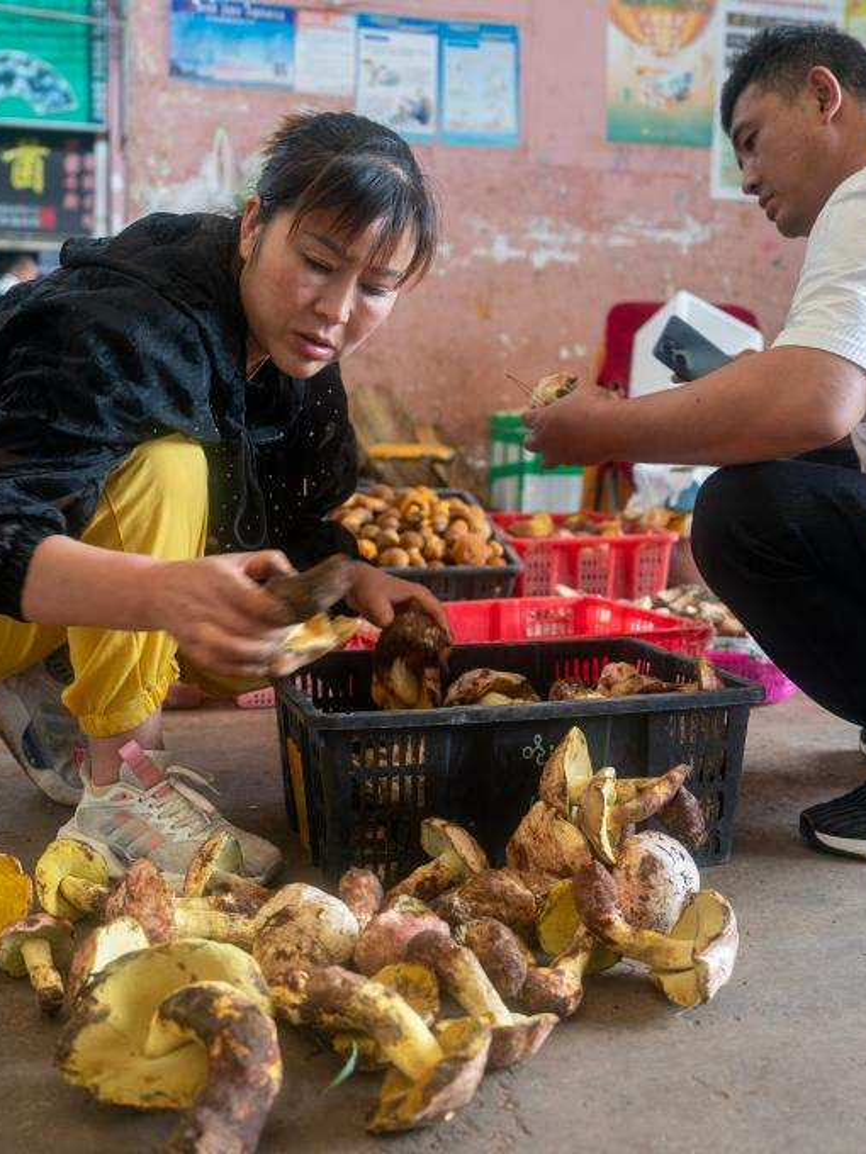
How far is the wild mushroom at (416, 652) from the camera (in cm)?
207.0
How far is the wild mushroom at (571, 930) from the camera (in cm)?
164.2
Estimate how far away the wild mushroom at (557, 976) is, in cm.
147.7
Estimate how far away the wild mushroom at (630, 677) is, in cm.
211.7
